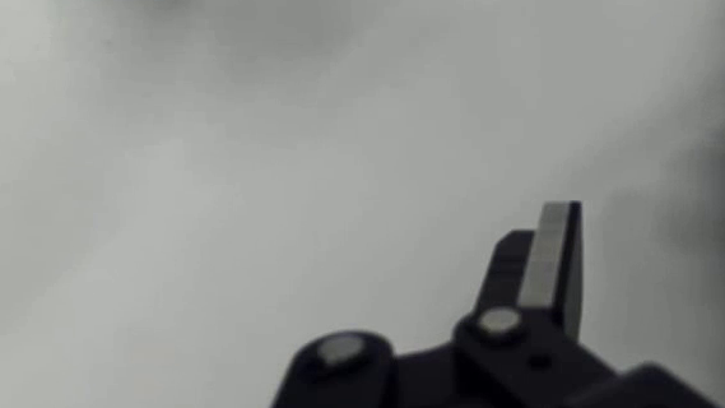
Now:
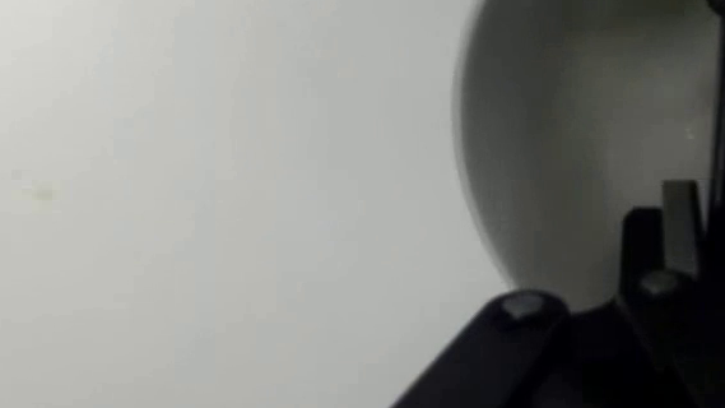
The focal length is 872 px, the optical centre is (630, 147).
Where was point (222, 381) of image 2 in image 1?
out of view
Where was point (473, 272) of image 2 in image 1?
out of view
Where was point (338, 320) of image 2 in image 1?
out of view
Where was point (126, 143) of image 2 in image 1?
out of view
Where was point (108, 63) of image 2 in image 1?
out of view
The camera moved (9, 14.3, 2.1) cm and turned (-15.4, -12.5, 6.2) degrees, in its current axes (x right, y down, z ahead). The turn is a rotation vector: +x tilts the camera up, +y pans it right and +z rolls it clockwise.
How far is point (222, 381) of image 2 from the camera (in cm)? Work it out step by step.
Match in image 1: out of view, so can't triangulate
Depth by eye ~ 37.6 cm
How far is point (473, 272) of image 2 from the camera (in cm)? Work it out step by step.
Match in image 1: out of view, so can't triangulate
Depth by eye ~ 30.5 cm
